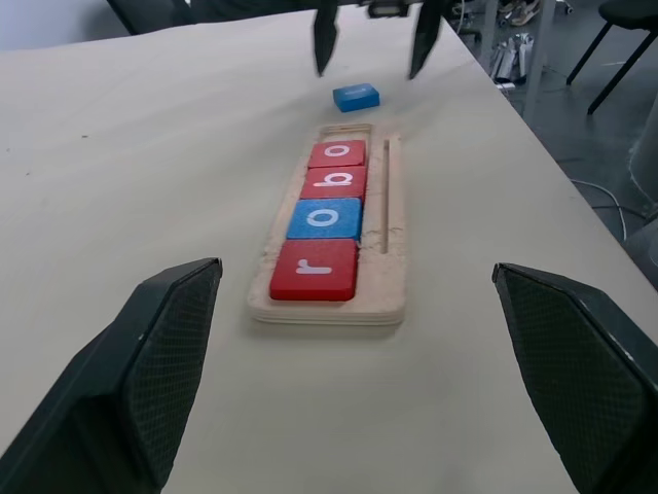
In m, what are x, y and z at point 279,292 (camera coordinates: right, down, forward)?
(-0.018, 0.016, 0.148)

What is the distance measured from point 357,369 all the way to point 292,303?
0.111 ft

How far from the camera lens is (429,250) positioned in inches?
6.87

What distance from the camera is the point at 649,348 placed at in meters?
0.06

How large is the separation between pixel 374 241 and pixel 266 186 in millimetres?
93

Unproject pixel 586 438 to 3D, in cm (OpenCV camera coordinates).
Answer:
(4.4, 3.2, 6.7)

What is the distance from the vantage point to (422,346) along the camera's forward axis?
137 millimetres

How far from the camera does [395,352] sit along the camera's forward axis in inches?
5.38

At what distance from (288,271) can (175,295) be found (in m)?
0.08

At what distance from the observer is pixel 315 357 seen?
13.9 centimetres

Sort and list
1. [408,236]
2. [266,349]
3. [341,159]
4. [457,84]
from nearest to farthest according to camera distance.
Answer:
[266,349]
[408,236]
[341,159]
[457,84]

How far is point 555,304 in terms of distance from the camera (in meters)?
0.08

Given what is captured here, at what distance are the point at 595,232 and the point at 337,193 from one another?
0.377 ft

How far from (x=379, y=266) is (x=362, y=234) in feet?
0.07

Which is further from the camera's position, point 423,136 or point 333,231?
point 423,136

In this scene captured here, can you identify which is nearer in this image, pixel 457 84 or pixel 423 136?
pixel 423 136

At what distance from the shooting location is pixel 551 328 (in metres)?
0.08

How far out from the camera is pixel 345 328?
14.7cm

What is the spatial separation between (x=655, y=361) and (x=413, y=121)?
240 millimetres

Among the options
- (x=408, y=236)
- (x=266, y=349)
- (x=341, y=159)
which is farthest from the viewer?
(x=341, y=159)

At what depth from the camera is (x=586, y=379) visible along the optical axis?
67mm

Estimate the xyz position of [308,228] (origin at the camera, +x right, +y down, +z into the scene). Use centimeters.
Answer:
(-0.8, -0.9, 17.4)

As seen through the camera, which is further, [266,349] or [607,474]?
[266,349]
